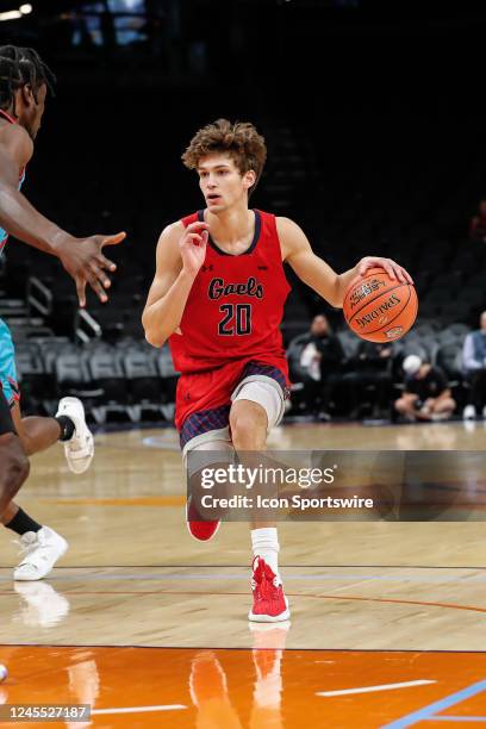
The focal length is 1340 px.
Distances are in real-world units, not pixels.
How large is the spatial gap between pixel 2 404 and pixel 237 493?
1823 mm

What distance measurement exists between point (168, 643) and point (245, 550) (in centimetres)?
231

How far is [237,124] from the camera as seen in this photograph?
18.0 feet

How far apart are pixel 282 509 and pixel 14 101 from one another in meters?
4.27

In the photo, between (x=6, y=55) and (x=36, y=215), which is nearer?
(x=36, y=215)

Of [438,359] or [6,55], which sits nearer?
[6,55]

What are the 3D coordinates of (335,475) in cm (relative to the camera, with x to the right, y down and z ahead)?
(73, 88, 1053)

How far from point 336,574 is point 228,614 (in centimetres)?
102

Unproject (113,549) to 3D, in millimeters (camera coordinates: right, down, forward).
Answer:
(-686, 984, 7090)

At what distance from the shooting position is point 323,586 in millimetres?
5750

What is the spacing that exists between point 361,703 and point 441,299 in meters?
18.0

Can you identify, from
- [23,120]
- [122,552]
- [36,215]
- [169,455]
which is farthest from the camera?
[169,455]

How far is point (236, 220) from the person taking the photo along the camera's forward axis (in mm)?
5496

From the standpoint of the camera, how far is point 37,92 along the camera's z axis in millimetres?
4969

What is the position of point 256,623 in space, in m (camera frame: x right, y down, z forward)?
(0.05, 0.96, 4.95)

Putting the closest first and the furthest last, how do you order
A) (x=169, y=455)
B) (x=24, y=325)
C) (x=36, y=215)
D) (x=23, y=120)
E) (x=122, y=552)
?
1. (x=36, y=215)
2. (x=23, y=120)
3. (x=122, y=552)
4. (x=169, y=455)
5. (x=24, y=325)

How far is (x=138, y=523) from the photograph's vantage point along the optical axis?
26.8ft

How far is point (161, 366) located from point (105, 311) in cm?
315

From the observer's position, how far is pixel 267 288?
18.0 feet

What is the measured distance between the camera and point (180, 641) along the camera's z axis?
466 centimetres

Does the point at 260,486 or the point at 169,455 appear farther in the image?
the point at 169,455

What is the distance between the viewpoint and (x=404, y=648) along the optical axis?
175 inches

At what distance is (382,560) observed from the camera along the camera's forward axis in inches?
256
